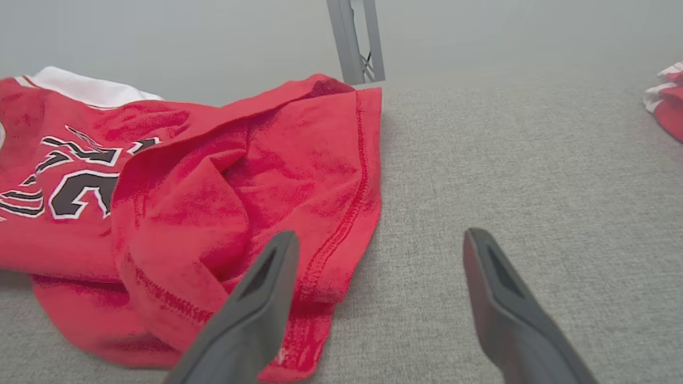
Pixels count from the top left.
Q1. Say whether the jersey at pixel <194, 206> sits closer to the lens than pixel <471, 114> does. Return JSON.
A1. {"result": true}

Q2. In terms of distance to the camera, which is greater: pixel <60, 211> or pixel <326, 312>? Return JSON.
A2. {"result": "pixel <60, 211>"}

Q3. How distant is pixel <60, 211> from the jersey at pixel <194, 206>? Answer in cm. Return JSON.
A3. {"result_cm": 11}

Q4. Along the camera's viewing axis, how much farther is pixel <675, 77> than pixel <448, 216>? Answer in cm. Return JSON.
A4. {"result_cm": 4}

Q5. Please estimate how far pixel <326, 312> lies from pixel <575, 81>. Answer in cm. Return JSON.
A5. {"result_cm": 27}

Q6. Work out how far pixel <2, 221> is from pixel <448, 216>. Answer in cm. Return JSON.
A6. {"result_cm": 24}

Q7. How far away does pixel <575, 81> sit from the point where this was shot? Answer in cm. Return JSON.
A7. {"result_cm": 31}

